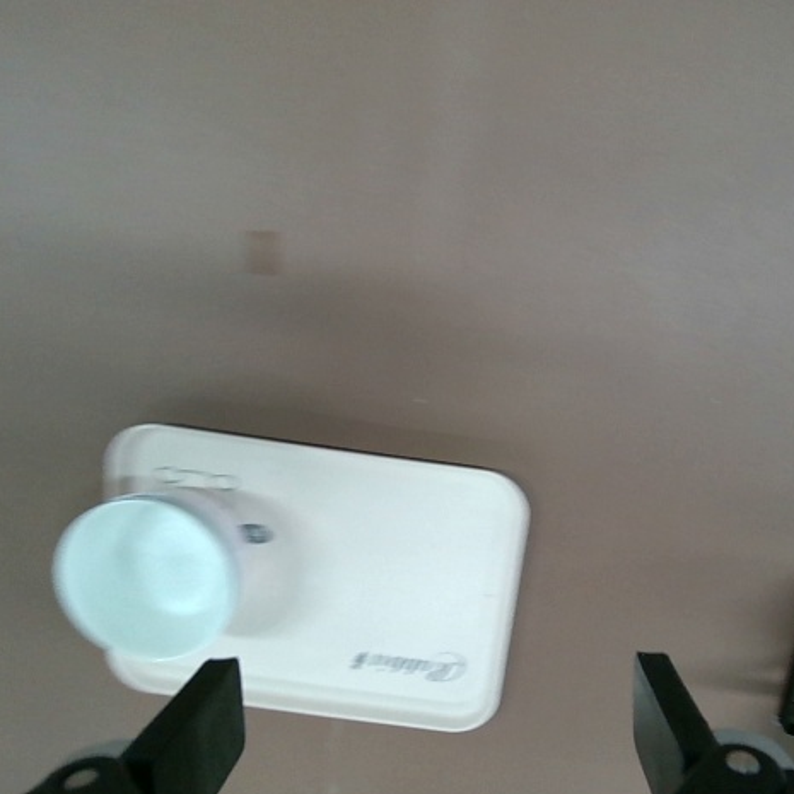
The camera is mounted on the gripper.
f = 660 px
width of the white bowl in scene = 0.124 meters
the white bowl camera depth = 0.491 meters
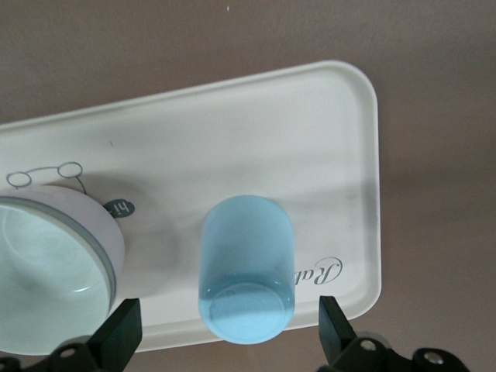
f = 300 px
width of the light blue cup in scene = 0.059 meters
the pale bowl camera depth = 0.238 meters
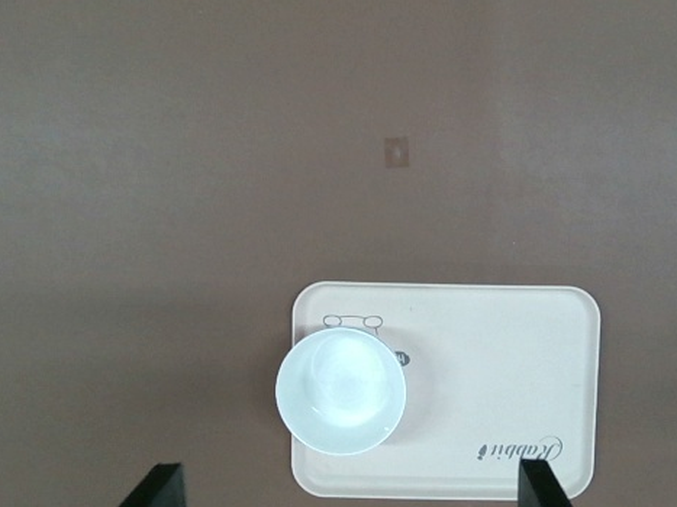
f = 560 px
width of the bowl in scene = 0.118 meters
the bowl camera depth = 0.553 meters
